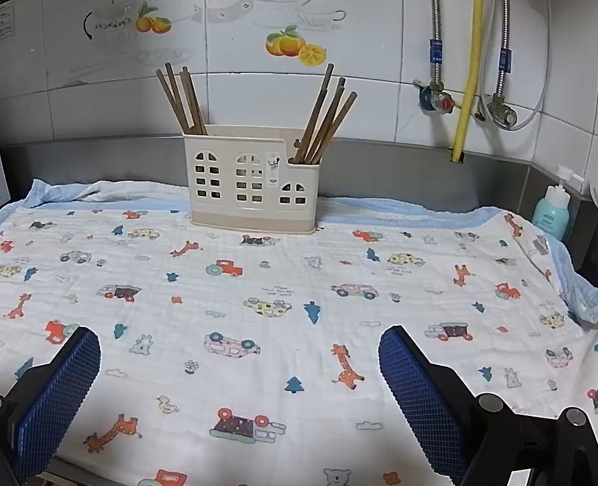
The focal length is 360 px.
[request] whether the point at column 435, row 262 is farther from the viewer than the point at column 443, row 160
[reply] No.
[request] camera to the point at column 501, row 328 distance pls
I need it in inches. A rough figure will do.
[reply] Approximately 15 inches.
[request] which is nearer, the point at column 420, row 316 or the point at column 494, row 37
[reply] The point at column 420, row 316.
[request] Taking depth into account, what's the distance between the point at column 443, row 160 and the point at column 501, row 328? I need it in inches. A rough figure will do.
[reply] Approximately 13 inches.
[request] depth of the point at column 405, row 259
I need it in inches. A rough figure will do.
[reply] Approximately 19 inches.
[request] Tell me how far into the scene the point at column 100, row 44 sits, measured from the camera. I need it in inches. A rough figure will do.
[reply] Approximately 19 inches.
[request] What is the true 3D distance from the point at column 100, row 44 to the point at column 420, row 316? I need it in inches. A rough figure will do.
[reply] Approximately 26 inches.
